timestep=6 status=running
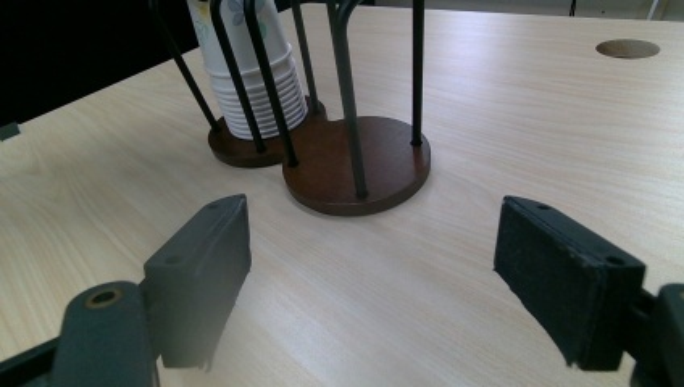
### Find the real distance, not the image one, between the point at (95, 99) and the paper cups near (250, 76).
It's about 337 millimeters.

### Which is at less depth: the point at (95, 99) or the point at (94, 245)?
The point at (94, 245) is the nearer one.

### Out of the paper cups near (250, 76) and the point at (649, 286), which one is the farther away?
The paper cups near (250, 76), it's more distant.

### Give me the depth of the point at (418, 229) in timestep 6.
207 millimeters from the camera.

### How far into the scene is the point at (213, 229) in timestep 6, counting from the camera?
That's 81 millimeters.

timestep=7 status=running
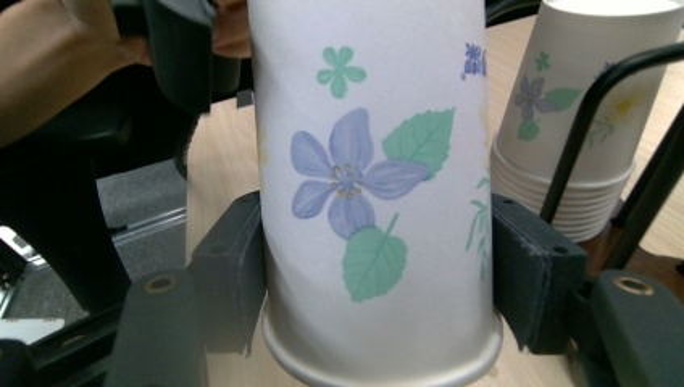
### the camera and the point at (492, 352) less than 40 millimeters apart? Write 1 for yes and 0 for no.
0

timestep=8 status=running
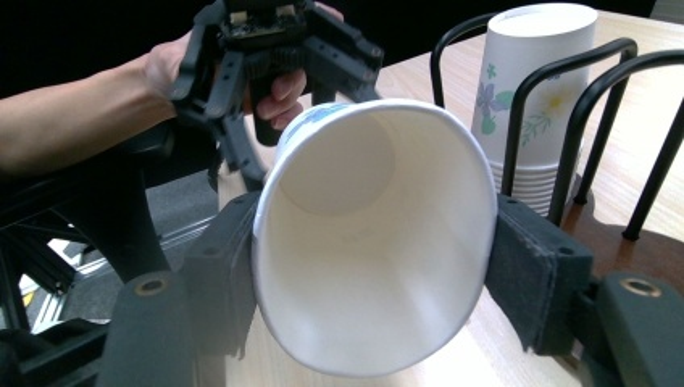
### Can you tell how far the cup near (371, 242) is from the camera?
Looks like 134 millimeters.

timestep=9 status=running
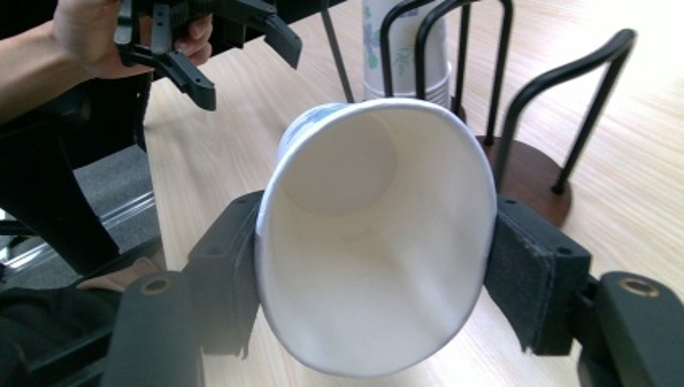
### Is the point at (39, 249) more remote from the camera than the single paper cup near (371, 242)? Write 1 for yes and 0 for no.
1

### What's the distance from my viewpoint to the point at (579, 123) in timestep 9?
Roughly 288 millimeters from the viewpoint.

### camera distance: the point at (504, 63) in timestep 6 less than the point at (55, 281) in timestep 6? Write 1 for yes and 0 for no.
0

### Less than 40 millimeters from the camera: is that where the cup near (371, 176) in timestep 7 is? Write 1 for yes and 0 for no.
0

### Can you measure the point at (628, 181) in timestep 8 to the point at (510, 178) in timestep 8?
I'd say 134 millimeters.

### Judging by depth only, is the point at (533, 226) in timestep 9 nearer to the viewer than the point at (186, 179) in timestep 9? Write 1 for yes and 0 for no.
1

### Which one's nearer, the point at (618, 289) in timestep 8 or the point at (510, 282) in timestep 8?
I'd say the point at (618, 289) in timestep 8.

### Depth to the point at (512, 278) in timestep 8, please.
It's 82 millimeters away.

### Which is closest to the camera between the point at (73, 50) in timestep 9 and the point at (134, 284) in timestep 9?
It's the point at (134, 284) in timestep 9.

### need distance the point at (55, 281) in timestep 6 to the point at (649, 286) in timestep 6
330 millimeters

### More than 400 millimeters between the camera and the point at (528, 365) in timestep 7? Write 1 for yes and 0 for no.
0

